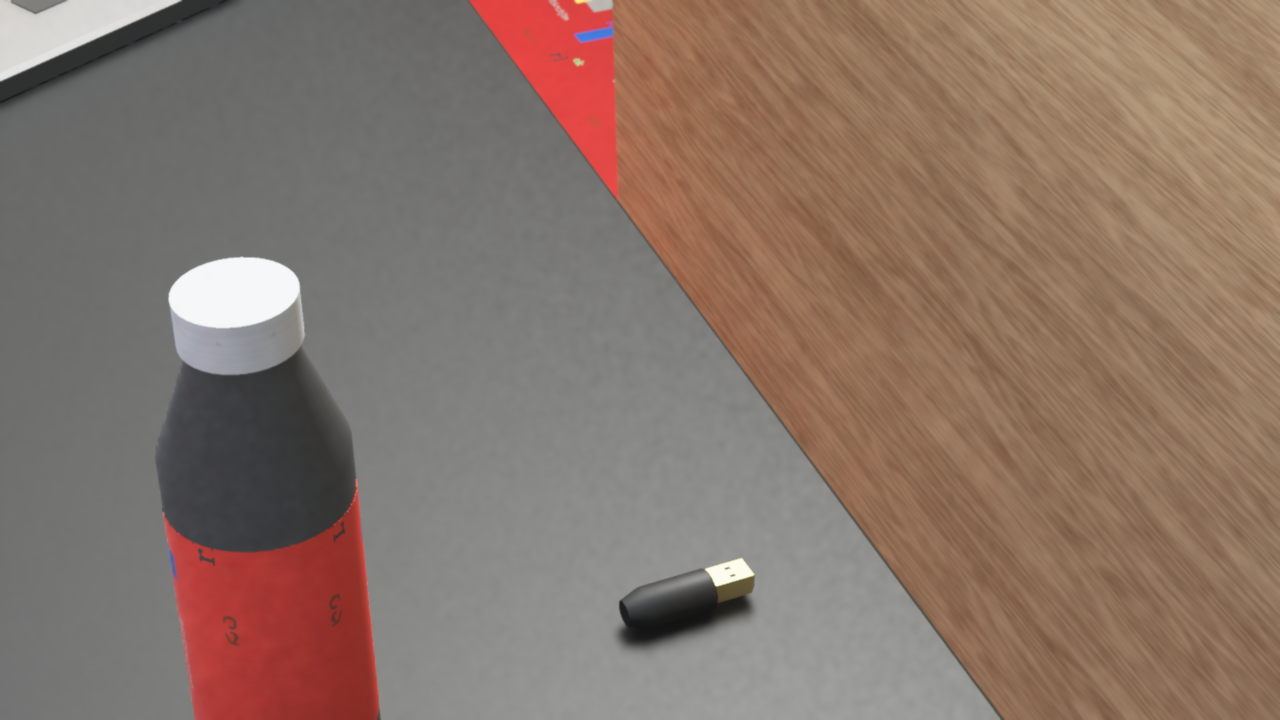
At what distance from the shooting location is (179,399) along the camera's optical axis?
0.617 metres

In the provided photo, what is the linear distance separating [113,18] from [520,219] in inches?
8.39

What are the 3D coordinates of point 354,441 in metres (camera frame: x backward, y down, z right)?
(-0.806, 0.025, -0.087)

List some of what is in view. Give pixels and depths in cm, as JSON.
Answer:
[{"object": "plug", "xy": [685, 594], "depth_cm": 72.6}]

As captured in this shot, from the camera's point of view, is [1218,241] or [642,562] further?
[1218,241]

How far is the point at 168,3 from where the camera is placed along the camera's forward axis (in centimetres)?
103.4

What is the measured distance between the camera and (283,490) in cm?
61.6

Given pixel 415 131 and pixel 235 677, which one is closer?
pixel 235 677

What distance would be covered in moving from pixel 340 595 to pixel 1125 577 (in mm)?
577

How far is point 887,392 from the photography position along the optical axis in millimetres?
1358

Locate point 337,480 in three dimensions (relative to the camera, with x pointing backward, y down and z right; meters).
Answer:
(-0.627, 0.029, -0.072)

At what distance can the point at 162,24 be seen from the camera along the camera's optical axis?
1.035 meters

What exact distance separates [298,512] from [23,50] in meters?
0.438

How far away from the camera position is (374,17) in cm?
104.4

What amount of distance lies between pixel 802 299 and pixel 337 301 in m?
0.606

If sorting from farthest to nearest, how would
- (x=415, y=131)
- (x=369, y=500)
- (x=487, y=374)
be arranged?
(x=415, y=131)
(x=487, y=374)
(x=369, y=500)

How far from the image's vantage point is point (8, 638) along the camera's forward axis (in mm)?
731

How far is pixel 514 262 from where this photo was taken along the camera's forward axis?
0.890 metres
